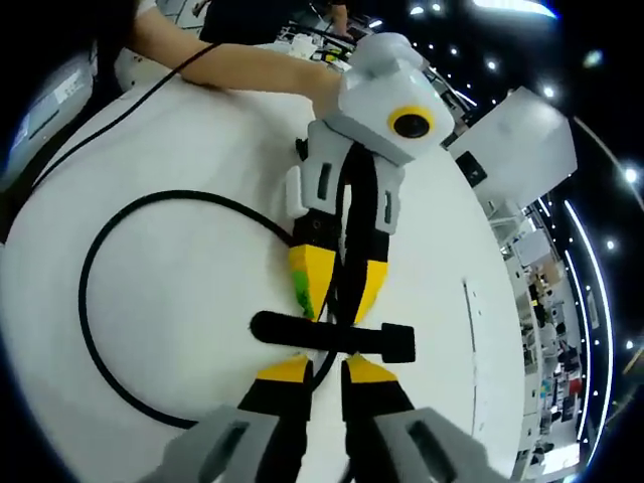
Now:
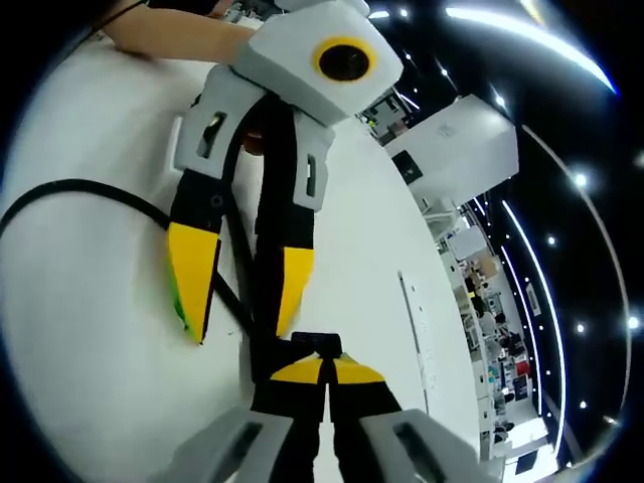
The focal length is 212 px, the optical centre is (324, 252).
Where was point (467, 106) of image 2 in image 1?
[520, 100]
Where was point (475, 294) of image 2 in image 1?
[538, 302]
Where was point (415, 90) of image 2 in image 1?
[468, 85]
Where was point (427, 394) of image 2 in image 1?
[476, 391]
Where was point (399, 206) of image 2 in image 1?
[466, 214]
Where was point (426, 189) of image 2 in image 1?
[491, 191]
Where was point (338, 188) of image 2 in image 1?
[412, 205]
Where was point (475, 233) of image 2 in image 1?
[540, 237]
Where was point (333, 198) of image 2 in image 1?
[409, 215]
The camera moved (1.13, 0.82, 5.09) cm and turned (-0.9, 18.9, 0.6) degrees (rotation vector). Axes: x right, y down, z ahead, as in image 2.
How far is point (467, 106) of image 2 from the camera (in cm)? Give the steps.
In image 1: (520, 100)
Lens distortion: too large to triangulate
Depth by eye ~ 183.6 cm
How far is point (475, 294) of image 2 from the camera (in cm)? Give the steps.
In image 1: (538, 302)
Lens distortion: too large to triangulate
Depth by eye ~ 185.6 cm
